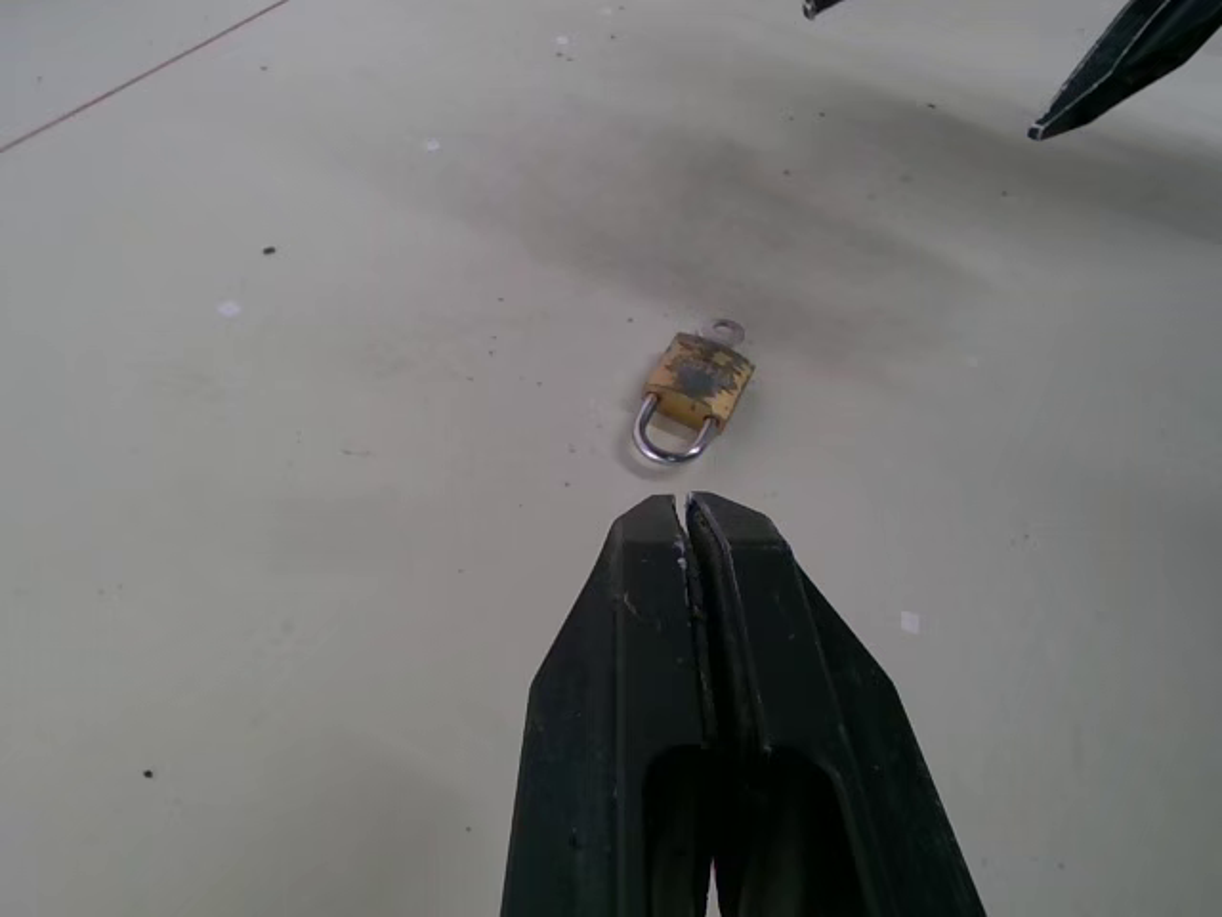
Could you tell me whether the brass padlock would fit into a gap 11mm wide? -> Nope.
